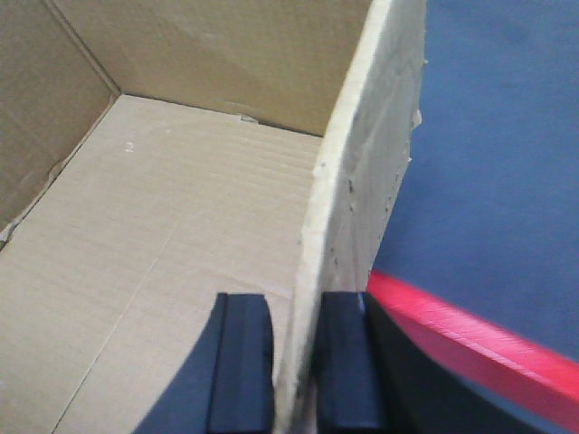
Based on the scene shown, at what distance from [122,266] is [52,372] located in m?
0.080

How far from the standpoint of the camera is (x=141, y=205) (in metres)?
0.351

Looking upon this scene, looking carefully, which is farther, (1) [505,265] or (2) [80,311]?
(1) [505,265]

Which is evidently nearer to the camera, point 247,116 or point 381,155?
point 381,155

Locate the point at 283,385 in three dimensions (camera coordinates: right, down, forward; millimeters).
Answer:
(-1, 36, 87)

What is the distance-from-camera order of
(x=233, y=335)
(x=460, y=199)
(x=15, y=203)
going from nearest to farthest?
(x=233, y=335), (x=15, y=203), (x=460, y=199)

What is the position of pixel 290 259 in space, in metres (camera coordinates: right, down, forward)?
(0.001, 0.039, 0.300)

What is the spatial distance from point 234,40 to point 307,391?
0.833 ft

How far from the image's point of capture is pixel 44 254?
34.4cm

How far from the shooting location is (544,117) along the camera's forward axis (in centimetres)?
55.8

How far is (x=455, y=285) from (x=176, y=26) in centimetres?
34.7

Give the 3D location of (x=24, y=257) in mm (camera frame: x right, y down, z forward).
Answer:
(-204, 43, 347)

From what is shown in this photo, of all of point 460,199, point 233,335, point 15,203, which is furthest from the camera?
point 460,199

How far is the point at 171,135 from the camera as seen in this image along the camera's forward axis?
1.251 ft

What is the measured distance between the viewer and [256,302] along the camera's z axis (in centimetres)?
9.7

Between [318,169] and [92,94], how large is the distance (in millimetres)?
362

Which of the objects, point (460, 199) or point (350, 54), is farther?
point (460, 199)

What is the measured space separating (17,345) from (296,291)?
0.294 meters

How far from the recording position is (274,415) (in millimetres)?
75

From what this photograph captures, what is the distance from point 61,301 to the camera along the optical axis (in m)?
0.320

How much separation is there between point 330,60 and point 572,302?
13.27 inches

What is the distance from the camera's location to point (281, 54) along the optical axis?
0.944 feet

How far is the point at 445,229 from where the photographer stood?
19.00 inches
